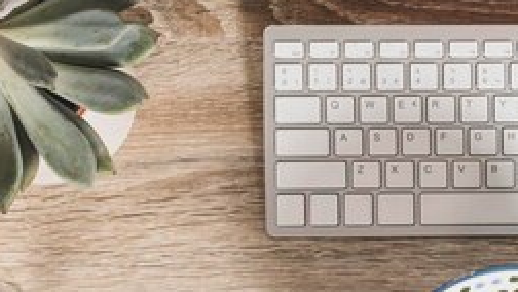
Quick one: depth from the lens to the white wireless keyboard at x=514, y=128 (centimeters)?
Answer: 90 cm
